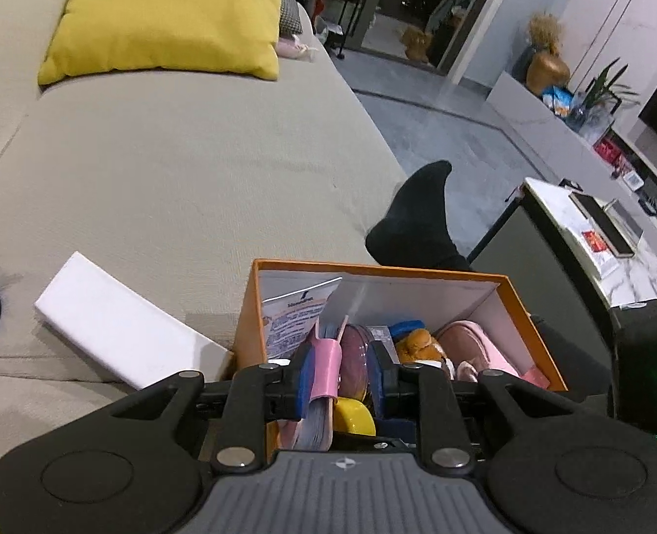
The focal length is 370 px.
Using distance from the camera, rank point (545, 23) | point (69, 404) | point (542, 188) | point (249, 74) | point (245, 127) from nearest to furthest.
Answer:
point (69, 404) < point (245, 127) < point (249, 74) < point (542, 188) < point (545, 23)

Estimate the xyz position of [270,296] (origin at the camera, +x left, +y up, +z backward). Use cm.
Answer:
(3.7, -1.9, -22.8)

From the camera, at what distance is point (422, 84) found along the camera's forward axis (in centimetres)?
209.8

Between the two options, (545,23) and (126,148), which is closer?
(126,148)

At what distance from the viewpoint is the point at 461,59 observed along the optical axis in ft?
7.259

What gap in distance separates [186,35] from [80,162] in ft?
0.986

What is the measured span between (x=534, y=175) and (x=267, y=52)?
5.771 ft

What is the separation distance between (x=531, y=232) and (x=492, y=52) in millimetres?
2171

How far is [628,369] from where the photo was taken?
0.322ft

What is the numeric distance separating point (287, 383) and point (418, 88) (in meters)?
2.294

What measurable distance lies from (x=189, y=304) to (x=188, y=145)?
0.746 feet

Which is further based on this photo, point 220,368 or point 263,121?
point 263,121

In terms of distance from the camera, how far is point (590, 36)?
1555 mm

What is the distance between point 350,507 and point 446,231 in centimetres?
43.4

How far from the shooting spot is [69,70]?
43.5 cm

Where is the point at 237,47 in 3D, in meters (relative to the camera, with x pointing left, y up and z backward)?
(0.160, 0.373, -0.529)

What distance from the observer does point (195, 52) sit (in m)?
0.504

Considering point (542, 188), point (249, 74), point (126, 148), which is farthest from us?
point (542, 188)

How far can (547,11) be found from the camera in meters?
1.786

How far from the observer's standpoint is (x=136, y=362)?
0.223 meters

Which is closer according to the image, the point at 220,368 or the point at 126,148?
the point at 220,368

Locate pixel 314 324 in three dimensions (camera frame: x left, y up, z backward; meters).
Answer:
(0.010, -0.040, -0.249)

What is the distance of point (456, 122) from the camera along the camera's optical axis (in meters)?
1.855
